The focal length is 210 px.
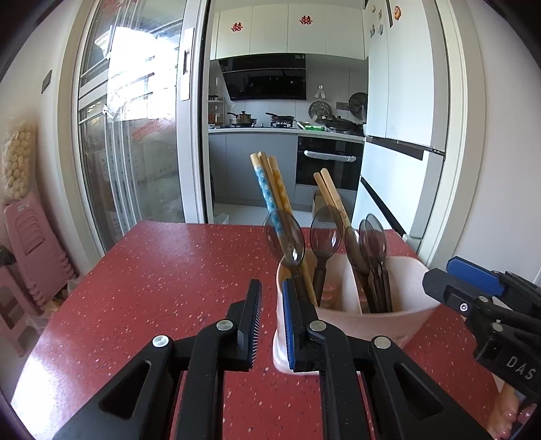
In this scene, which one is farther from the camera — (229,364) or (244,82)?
(244,82)

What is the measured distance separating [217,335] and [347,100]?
246.3 cm

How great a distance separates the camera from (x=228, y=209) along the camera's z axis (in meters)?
2.04

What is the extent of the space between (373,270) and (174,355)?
19.2cm

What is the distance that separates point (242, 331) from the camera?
7.6cm

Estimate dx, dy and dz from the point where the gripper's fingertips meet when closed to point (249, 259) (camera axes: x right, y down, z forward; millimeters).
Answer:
(-46, 21, 283)

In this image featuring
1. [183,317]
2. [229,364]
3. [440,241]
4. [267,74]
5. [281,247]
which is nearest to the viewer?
[229,364]

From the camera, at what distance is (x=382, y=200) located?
84.9 cm

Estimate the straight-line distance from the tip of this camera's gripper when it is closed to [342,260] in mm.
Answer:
97

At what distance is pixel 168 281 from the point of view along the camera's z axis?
1.114 feet

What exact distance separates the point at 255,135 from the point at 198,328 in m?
1.82

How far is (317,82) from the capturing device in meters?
1.82

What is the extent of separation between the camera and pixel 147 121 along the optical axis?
482mm

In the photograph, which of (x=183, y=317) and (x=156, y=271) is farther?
(x=156, y=271)

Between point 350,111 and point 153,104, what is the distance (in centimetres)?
211.6

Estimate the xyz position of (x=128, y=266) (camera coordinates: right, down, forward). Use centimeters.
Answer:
(-30.6, 7.5, 36.1)

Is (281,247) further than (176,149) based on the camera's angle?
No

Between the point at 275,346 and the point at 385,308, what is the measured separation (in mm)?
134

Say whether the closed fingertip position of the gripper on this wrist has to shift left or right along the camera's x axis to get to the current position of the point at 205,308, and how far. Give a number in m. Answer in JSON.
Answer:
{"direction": "left", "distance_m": 0.103}

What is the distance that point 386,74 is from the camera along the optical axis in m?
0.66

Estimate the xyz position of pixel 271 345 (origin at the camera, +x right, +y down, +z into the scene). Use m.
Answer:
(-0.002, 0.148, 0.243)

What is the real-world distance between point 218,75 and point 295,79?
0.93 meters

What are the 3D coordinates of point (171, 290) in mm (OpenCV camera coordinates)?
(-174, 101, 320)

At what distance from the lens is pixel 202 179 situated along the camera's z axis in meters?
0.54

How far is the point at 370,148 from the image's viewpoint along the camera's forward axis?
106.8cm

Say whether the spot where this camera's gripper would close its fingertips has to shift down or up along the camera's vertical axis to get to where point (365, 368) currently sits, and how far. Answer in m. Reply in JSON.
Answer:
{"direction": "down", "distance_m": 0.017}

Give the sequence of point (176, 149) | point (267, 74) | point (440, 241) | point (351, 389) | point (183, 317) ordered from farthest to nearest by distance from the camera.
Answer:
point (267, 74), point (176, 149), point (440, 241), point (183, 317), point (351, 389)
